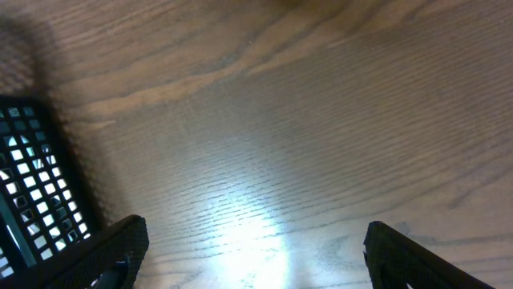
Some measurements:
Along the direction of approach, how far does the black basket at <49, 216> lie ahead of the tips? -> 4.1 inches ahead.
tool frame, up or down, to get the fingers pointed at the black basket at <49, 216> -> Shift down.
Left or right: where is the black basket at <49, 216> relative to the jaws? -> That's left.
